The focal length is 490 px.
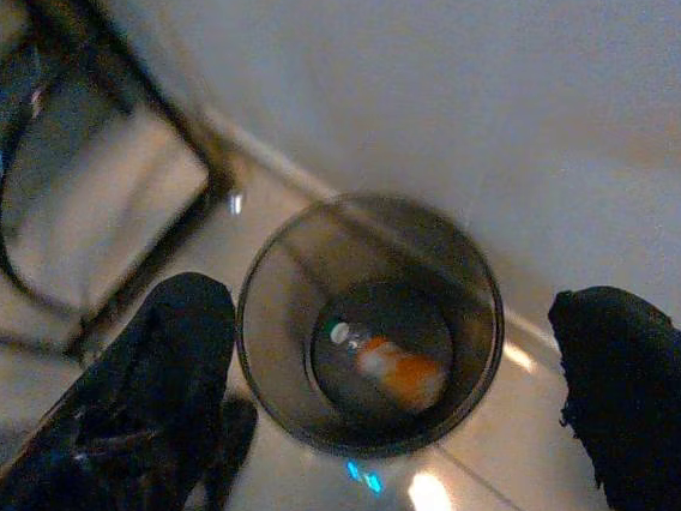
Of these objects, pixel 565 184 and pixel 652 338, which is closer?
pixel 652 338

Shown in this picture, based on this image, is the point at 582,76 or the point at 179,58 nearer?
the point at 582,76

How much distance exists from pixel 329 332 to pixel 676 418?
0.638m

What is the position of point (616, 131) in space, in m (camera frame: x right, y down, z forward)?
(0.147, -0.066, 0.251)

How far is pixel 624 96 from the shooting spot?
230 mm

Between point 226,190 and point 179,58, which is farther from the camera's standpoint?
point 226,190

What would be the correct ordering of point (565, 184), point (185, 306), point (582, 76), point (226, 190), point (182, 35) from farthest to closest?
1. point (226, 190)
2. point (182, 35)
3. point (565, 184)
4. point (582, 76)
5. point (185, 306)

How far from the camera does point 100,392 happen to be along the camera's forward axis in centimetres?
6.5

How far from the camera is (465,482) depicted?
614 mm

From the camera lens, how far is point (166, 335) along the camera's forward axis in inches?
3.06

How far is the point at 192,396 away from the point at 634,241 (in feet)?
1.067

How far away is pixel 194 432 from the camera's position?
74 millimetres

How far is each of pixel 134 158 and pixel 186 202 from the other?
12.1cm

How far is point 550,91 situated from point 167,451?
0.263 metres

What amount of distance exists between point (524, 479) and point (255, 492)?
0.358 metres

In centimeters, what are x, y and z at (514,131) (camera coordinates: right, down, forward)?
(11.2, -8.0, 30.7)

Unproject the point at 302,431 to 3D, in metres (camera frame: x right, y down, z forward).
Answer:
(-0.037, 0.172, 0.472)

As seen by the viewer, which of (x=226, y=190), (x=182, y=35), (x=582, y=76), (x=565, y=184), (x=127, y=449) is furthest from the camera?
(x=226, y=190)

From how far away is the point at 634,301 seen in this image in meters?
0.086

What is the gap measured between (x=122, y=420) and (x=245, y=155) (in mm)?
763

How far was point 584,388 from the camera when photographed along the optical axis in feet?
0.289

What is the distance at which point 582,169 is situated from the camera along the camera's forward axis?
0.292 m

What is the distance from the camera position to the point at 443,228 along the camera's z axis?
1.509 ft
